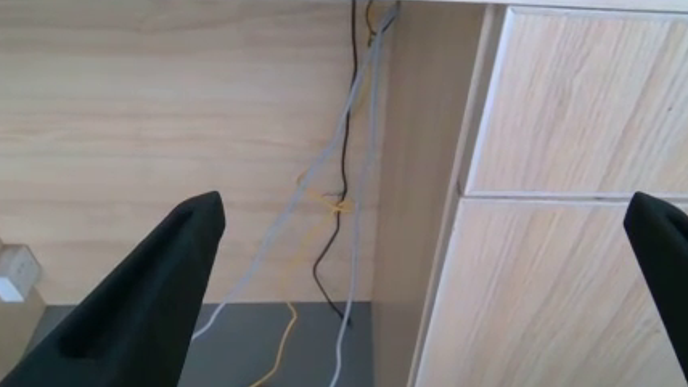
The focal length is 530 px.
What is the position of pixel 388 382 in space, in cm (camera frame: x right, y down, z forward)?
(6.5, 28.5, 77.4)

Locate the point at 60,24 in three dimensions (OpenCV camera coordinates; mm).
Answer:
(-393, -232, 787)

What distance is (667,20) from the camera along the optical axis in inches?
9.74

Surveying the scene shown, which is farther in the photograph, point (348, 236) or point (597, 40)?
point (348, 236)

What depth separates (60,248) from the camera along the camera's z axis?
1.11 meters

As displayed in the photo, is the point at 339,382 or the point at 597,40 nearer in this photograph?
the point at 597,40

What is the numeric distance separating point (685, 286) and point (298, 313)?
113.0 cm

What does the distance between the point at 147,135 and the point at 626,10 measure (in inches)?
31.80

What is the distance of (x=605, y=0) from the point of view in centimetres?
24.0

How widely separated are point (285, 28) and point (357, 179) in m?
0.30

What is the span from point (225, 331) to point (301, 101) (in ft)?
1.88

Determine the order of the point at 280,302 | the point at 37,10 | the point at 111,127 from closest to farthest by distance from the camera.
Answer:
the point at 37,10 < the point at 111,127 < the point at 280,302

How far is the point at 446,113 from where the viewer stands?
362 mm

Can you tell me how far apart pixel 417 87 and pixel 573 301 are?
23.6 cm

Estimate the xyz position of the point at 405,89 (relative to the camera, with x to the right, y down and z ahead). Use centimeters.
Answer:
(6.6, -11.0, 57.5)

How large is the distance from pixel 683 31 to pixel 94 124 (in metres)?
0.86

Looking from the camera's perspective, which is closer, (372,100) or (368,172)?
(372,100)

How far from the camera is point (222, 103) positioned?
863mm

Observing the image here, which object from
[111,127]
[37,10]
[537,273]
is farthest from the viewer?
[111,127]

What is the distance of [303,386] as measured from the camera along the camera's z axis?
107.8cm

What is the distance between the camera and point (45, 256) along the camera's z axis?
1.13m

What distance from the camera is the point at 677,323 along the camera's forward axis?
10.1 cm

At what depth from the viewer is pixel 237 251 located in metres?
1.10
